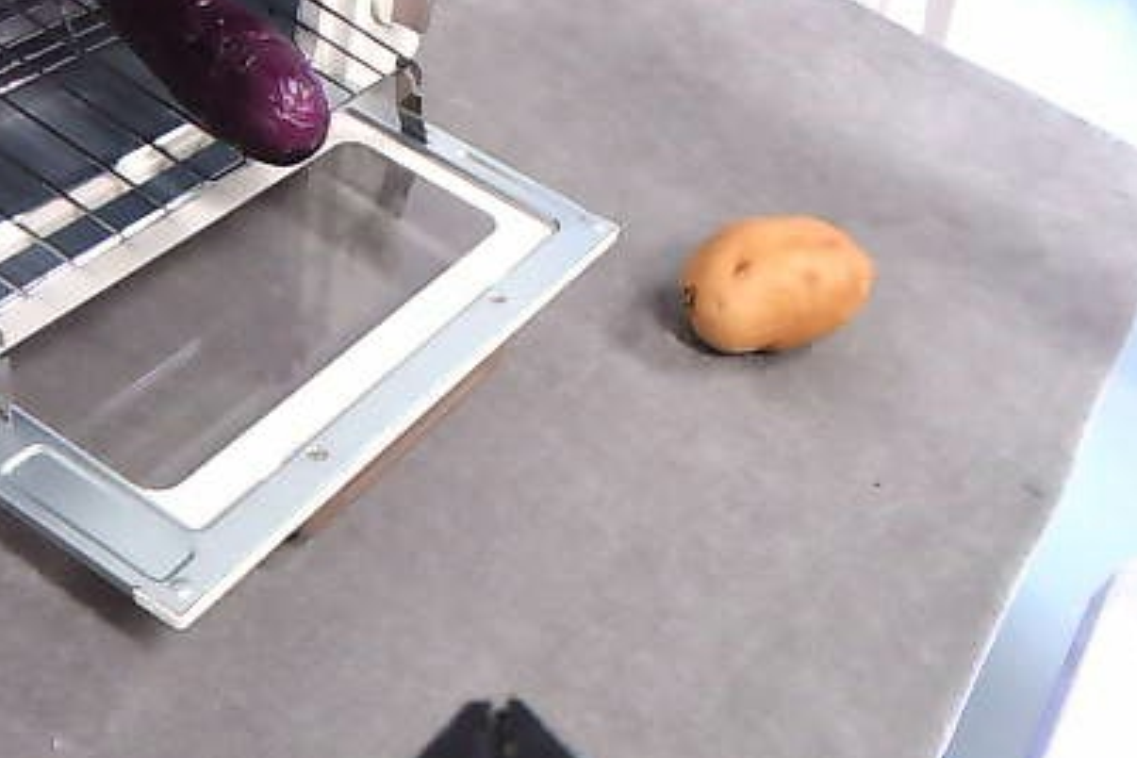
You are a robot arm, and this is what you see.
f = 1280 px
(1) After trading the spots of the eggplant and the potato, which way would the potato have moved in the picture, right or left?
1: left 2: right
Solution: 1
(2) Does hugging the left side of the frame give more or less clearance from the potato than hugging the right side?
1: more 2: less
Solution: 1
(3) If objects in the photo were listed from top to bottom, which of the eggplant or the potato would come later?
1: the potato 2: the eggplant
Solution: 1
